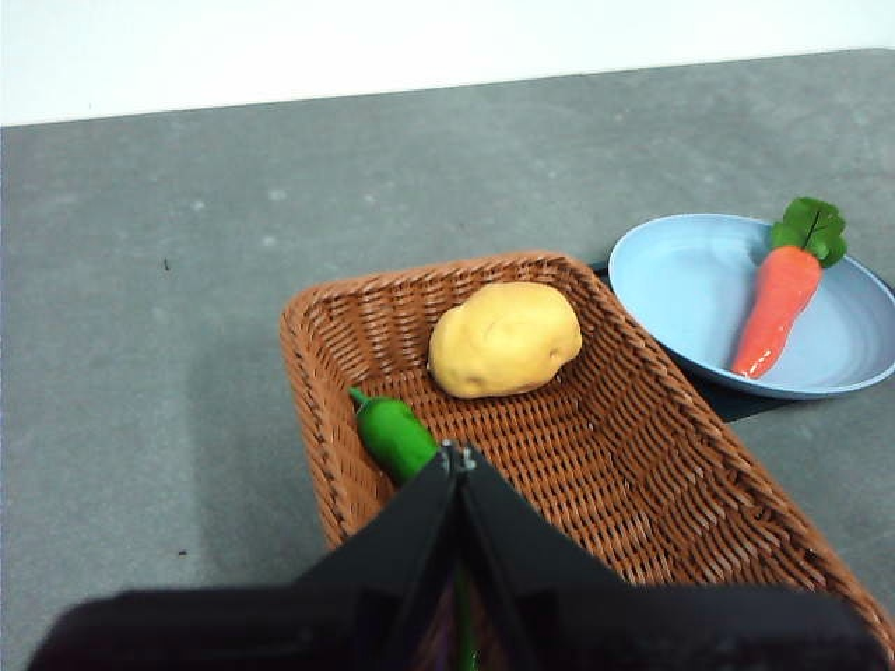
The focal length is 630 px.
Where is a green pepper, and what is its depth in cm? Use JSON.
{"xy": [402, 446], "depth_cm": 31.9}
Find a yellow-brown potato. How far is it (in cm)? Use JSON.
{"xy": [501, 343], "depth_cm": 34.6}
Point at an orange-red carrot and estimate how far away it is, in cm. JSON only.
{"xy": [790, 271], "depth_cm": 47.4}
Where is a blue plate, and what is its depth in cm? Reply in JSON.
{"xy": [681, 271], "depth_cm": 50.9}
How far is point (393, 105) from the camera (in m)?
0.716
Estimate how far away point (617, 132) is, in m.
0.701
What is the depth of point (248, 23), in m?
0.640
